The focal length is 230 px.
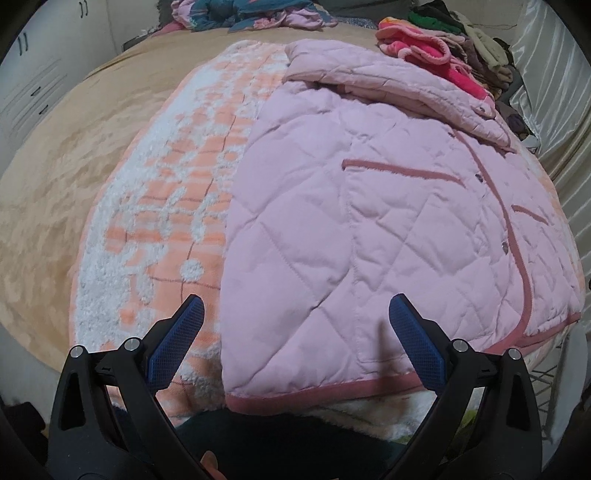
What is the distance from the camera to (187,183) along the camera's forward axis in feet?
0.655

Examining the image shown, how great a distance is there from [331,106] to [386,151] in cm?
10.0

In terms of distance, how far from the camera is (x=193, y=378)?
0.121m

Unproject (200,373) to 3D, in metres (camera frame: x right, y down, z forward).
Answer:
(-0.064, 0.094, 0.123)

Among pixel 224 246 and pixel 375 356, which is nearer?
pixel 375 356

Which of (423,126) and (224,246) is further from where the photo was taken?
(423,126)

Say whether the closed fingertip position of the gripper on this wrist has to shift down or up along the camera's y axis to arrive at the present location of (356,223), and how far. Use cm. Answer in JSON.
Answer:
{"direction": "up", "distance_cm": 4.3}

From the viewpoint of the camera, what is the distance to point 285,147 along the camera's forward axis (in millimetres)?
190

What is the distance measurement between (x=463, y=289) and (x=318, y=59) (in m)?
0.347

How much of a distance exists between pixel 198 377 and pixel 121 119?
0.437m

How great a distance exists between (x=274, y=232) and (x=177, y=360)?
9.6 cm

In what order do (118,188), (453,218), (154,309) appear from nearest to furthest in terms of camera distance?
(154,309), (453,218), (118,188)

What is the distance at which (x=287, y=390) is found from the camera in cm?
10.5

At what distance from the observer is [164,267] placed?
158 millimetres

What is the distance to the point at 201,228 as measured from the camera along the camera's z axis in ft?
0.575

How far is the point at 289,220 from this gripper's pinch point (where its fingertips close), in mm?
49

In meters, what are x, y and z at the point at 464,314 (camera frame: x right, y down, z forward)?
(0.129, 0.060, 0.131)

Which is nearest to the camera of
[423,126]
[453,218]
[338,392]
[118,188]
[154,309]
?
[338,392]

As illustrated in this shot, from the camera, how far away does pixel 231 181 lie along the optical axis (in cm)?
20.4

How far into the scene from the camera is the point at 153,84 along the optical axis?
0.367m

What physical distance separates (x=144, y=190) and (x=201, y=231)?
3.49 inches

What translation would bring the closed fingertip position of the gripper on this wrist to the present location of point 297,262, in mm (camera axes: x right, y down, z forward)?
(2, -18, 8)

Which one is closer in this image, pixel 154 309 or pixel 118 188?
pixel 154 309

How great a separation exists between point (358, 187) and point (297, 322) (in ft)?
0.372

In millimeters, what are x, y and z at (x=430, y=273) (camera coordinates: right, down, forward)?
(98, 28, 143)

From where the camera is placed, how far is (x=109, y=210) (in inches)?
6.92

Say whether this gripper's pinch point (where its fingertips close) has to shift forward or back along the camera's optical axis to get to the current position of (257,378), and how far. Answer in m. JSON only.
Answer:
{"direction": "back", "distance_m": 0.026}
